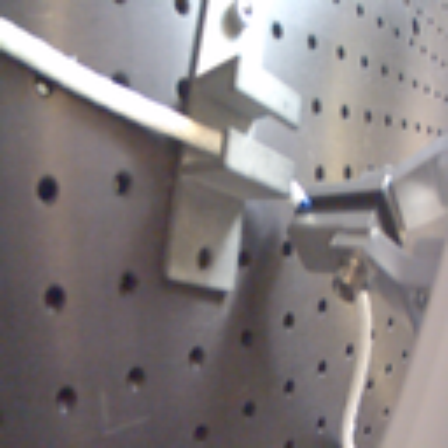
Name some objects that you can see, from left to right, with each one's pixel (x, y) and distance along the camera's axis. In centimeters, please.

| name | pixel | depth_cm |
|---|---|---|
| white cable | [75, 78] | 9.9 |
| gray metal bracket | [229, 89] | 11.0 |

